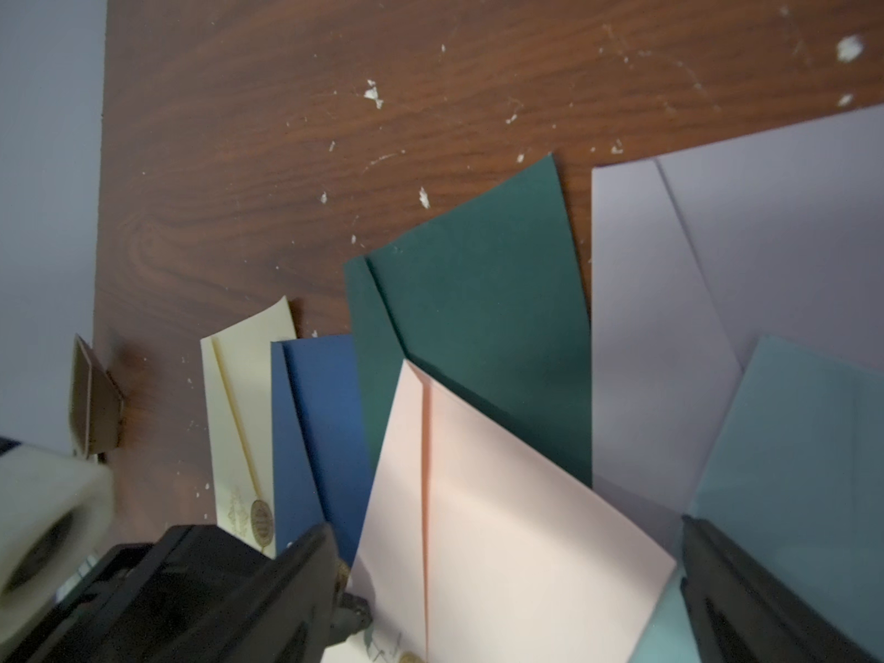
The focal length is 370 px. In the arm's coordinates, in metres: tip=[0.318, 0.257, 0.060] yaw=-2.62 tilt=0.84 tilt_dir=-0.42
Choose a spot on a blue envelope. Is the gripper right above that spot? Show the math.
Blue envelope: at (857, 477)
Spot straight below the gripper: (553, 510)
Error right in the picture ≈ 0.077 m
Error up in the picture ≈ 0.017 m
Picture right, in the arm's axes = (cos(yaw), sin(yaw)) = (cos(-2.62), sin(-2.62)) = (-0.867, -0.498)
Picture up, in the arm's axes = (-sin(yaw), cos(yaw)) = (0.498, -0.867)
Move = error right × picture right + error up × picture up = 0.077 × (-0.867, -0.498) + 0.017 × (0.498, -0.867) = (-0.058, -0.053) m
New position = tip + move = (0.318, 0.257) + (-0.058, -0.053) = (0.260, 0.204) m
Distance to move = √((-0.058)² + (-0.053)²) = 0.079 m
Lined up (within 0.02 m)? 0.079 ≥ 0.02, so no
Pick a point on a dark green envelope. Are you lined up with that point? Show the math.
Dark green envelope: at (467, 298)
Spot straight below the gripper: (553, 510)
Error right in the picture ≈ -0.035 m
Error up in the picture ≈ 0.072 m
Picture right, in the arm's axes = (cos(yaw), sin(yaw)) = (cos(-2.62), sin(-2.62)) = (-0.867, -0.498)
Picture up, in the arm's axes = (-sin(yaw), cos(yaw)) = (0.498, -0.867)
Move = error right × picture right + error up × picture up = -0.035 × (-0.867, -0.498) + 0.072 × (0.498, -0.867) = (0.066, -0.045) m
New position = tip + move = (0.318, 0.257) + (0.066, -0.045) = (0.384, 0.212) m
Distance to move = √(0.066² + (-0.045)²) = 0.080 m
Lined up (within 0.02 m)? 0.080 ≥ 0.02, so no
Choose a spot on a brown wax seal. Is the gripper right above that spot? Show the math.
Brown wax seal: at (261, 512)
Spot straight below the gripper: (553, 510)
Error right in the picture ≈ -0.193 m
Error up in the picture ≈ -0.030 m
Picture right, in the arm's axes = (cos(yaw), sin(yaw)) = (cos(-2.62), sin(-2.62)) = (-0.867, -0.498)
Picture up, in the arm's axes = (-sin(yaw), cos(yaw)) = (0.498, -0.867)
Move = error right × picture right + error up × picture up = -0.193 × (-0.867, -0.498) + (-0.030) × (0.498, -0.867) = (0.152, 0.122) m
New position = tip + move = (0.318, 0.257) + (0.152, 0.122) = (0.470, 0.379) m
Distance to move = √(0.152² + 0.122²) = 0.195 m
Lined up (within 0.02 m)? 0.195 ≥ 0.02, so no
